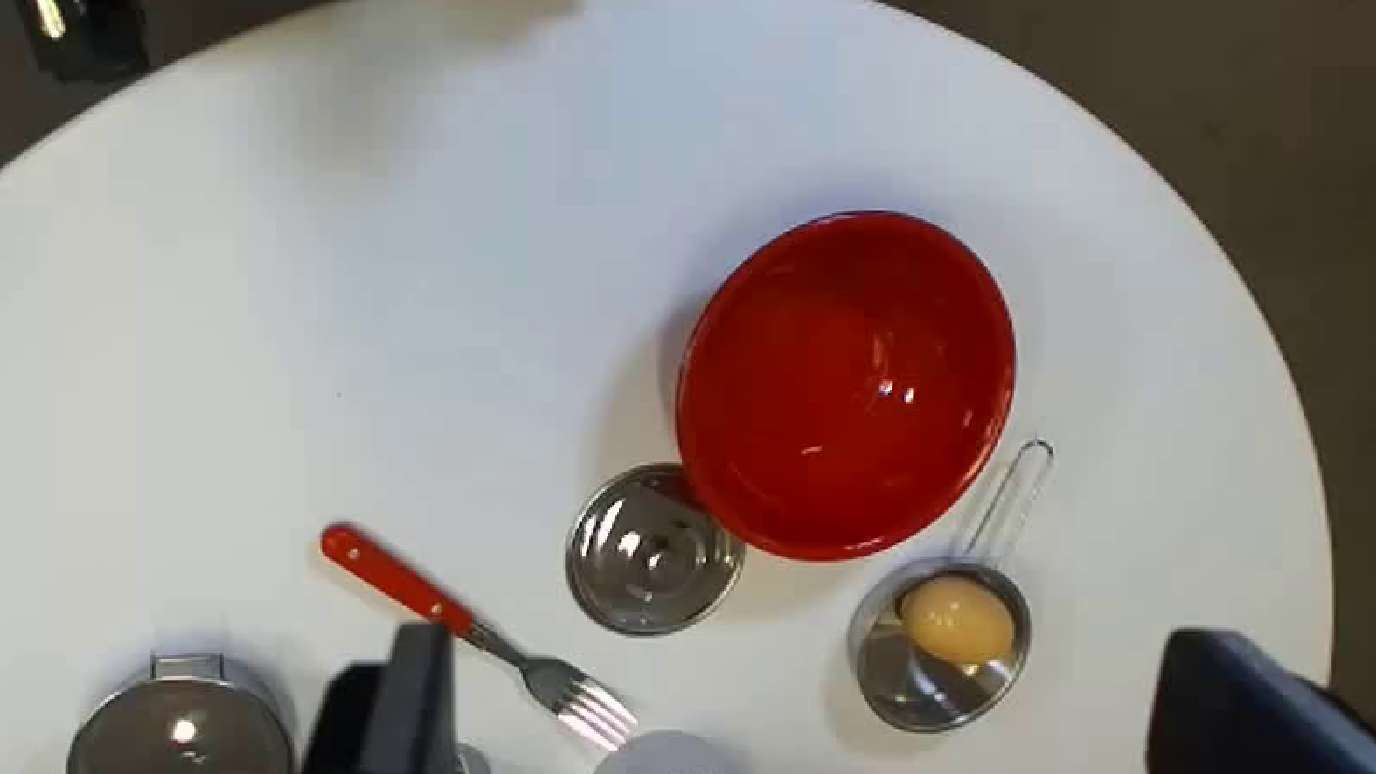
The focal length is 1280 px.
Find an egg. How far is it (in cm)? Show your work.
Position in the image: (955, 617)
Edge pixels: (903, 620), (1013, 620)
Size in pixels = 1013 - 903 = 110 px
Actual size ≈ 5.6 cm
Distance from the camera = focal length × actual size / size in pixels = 1280 × 5.6 / 110 = 65.2 cm
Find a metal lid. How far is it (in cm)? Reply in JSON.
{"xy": [653, 556], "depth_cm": 64.0}
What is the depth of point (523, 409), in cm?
60.6
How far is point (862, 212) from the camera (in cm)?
56.3
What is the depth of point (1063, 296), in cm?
63.8
